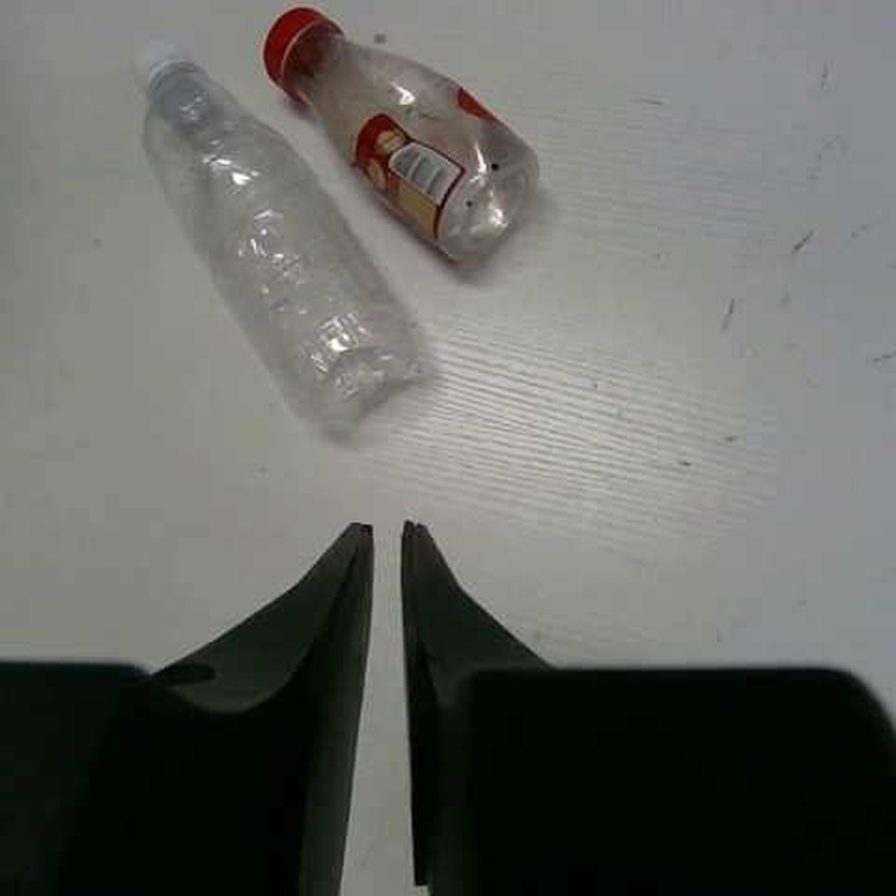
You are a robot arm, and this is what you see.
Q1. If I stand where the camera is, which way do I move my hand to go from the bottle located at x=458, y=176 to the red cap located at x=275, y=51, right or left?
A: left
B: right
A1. A

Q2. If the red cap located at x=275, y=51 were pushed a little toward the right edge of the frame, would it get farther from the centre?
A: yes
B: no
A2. B

